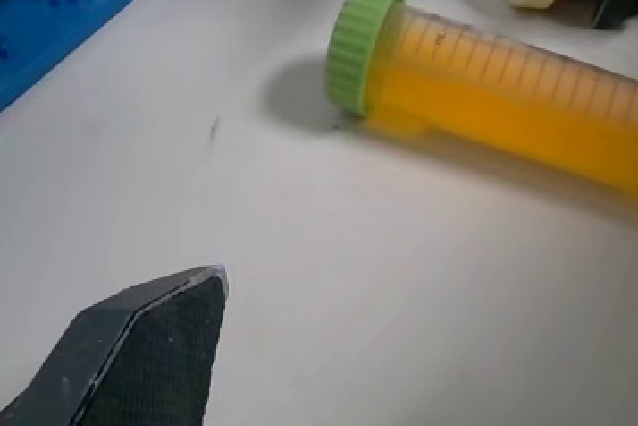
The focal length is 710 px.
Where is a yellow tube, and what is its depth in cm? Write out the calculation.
Location: (413, 70)
Endpoints: (534, 160), (570, 59)
Apparent size = sqrt((570 - 534)^2 + (160 - 59)^2) = 107 px
True size ≈ 2.7 cm
Depth = focal length * true size / apparent size = 710 * 2.7 / 107 = 17.9 cm
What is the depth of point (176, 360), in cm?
8.2
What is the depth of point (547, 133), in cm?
17.6
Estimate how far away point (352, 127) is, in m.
0.193
